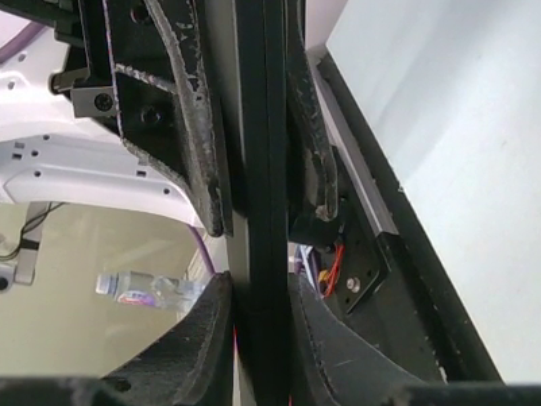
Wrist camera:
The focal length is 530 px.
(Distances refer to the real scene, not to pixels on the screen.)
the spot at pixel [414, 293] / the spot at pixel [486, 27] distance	221 mm
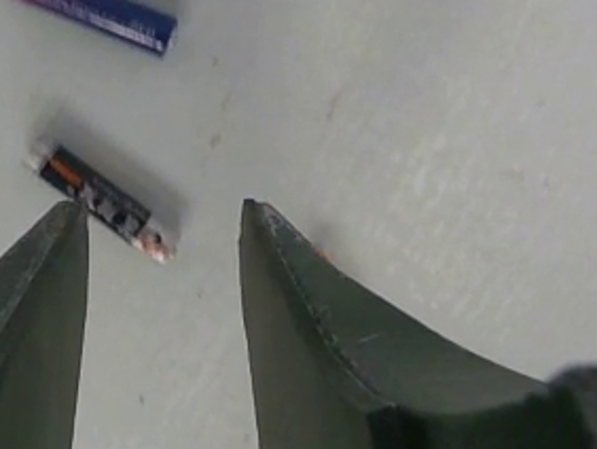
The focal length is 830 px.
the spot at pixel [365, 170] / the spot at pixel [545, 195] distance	42 mm
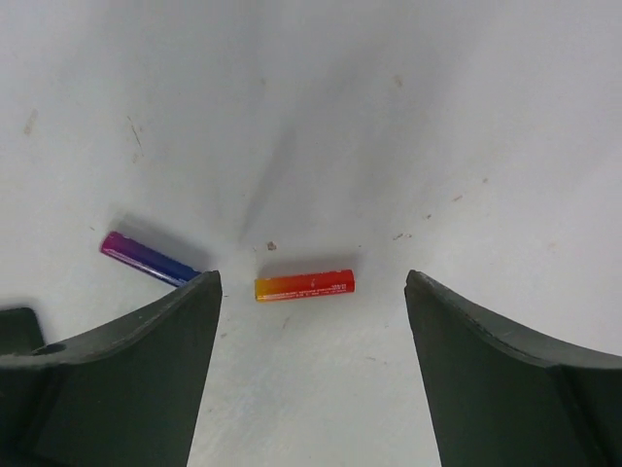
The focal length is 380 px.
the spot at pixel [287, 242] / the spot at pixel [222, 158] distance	45 mm
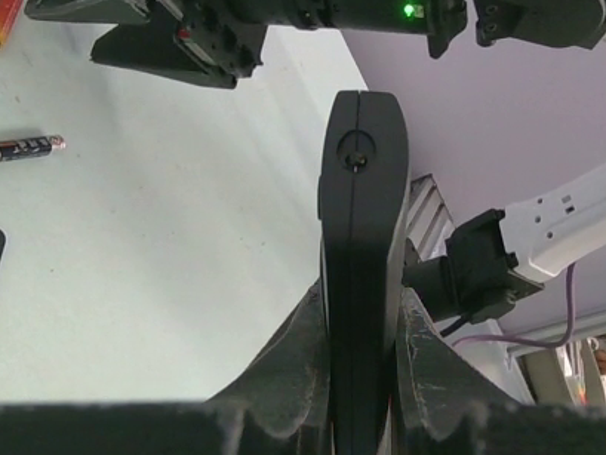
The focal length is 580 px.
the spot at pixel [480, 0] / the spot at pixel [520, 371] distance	779 mm
